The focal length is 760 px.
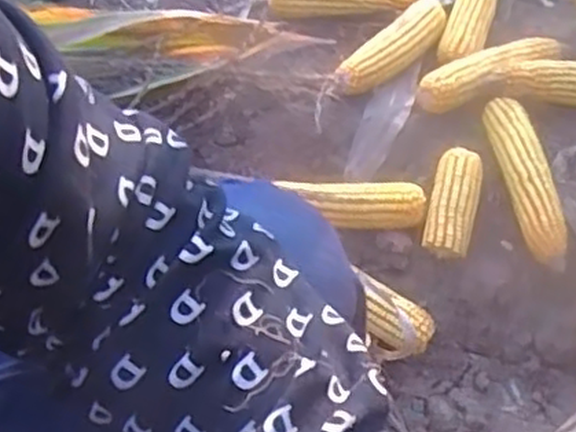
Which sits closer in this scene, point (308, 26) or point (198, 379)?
point (198, 379)

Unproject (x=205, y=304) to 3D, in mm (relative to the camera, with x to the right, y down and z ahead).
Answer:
(-33, 35, 303)

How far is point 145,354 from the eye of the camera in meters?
0.300

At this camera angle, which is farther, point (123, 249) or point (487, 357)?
point (487, 357)

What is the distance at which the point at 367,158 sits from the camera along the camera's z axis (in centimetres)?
95.1

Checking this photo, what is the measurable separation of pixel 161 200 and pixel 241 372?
0.250ft

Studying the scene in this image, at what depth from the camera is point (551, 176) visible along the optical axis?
865 mm

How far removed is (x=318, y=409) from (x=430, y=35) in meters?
0.811

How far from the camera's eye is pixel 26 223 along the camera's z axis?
0.876 ft

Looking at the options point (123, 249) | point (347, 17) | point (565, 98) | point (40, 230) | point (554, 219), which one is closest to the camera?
point (40, 230)

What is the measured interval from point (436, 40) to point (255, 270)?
2.530 feet

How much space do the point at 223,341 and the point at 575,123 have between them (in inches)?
30.43

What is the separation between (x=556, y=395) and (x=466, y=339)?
11.5cm

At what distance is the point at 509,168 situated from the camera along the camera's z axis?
887 millimetres

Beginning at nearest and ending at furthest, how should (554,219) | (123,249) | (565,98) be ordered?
(123,249) → (554,219) → (565,98)

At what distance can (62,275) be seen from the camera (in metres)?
0.295

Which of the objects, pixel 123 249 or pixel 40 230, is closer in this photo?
pixel 40 230

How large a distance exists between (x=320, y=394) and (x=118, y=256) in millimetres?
97

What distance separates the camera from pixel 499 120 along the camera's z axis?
0.916 metres

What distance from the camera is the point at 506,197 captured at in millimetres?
897

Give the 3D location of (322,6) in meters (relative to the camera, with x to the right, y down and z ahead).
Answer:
(0.047, -0.290, 1.064)

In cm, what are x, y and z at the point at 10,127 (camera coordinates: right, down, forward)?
(-9.3, -3.0, 25.6)

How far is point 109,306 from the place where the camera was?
0.303m
